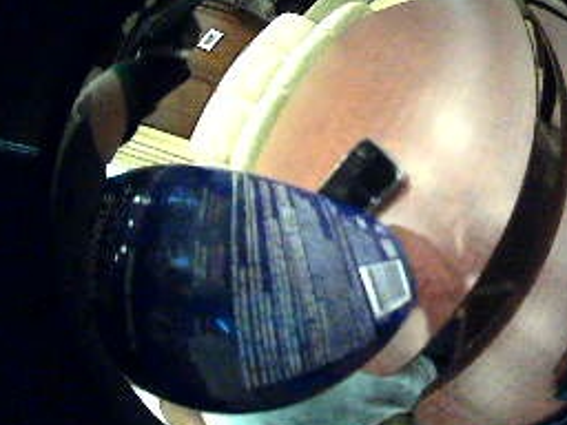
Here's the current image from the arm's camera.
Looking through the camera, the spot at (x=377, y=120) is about 0.170 m away.
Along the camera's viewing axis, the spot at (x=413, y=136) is 0.127 m out.
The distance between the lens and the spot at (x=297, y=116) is 0.392 m.
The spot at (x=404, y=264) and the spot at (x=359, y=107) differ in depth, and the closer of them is the spot at (x=404, y=264).
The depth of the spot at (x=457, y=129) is 0.084 m.
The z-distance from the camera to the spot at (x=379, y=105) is 0.169 m.
